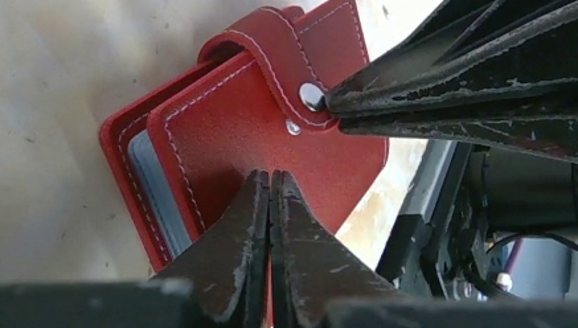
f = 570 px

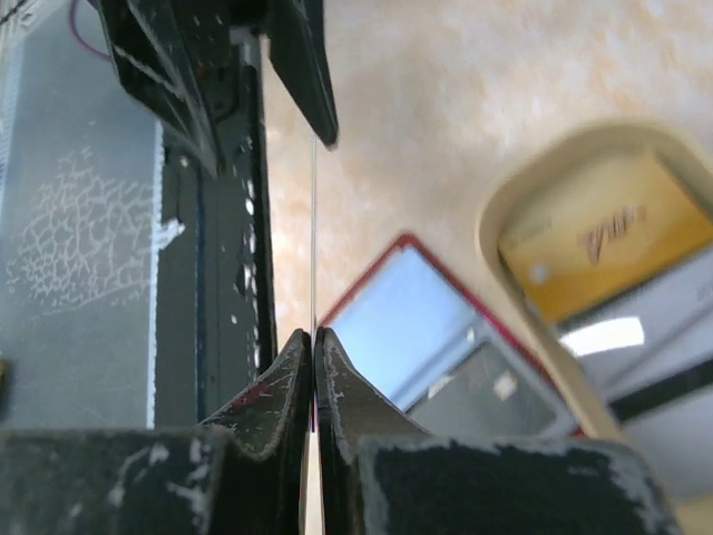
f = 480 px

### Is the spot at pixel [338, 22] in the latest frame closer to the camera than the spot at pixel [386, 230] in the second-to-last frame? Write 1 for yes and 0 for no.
0

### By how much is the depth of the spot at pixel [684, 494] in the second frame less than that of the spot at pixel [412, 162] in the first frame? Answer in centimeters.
9.2 centimeters

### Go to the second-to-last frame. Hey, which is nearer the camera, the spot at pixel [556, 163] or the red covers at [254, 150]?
the red covers at [254, 150]

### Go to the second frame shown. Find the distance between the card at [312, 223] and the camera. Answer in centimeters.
36.5 centimeters

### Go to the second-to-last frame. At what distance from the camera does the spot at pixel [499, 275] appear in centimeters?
41.8 centimeters

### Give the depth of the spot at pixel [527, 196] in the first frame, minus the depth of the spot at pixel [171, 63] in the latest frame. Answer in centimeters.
15.3 centimeters

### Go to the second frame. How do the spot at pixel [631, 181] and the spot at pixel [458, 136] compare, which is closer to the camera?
the spot at pixel [631, 181]

